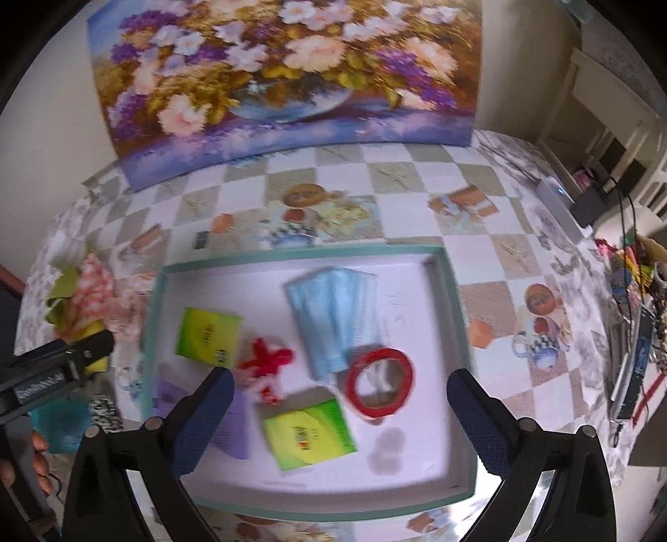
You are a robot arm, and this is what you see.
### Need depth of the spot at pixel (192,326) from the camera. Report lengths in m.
0.206 m.

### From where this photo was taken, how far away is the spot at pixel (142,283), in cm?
23.4 cm.

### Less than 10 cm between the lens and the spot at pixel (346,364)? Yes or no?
No.

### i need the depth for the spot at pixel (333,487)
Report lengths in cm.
17.4 cm.

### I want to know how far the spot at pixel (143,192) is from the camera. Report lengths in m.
0.326 m.

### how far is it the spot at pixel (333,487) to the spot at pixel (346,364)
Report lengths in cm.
11.4 cm.

